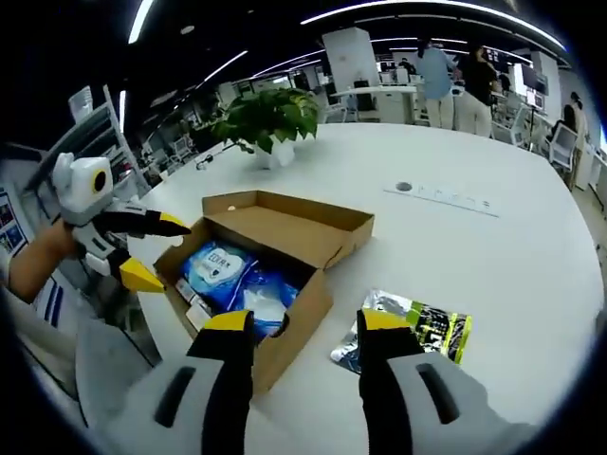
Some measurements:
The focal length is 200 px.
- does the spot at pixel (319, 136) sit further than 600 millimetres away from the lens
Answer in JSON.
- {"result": true}
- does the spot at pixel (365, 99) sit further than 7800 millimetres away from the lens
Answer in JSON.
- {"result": false}
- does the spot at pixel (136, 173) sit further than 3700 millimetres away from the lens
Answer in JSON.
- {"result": false}
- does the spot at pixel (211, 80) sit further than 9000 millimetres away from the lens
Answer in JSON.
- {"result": false}
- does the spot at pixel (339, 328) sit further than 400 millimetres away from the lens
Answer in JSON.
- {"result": false}
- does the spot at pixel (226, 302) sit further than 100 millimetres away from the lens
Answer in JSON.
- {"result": true}
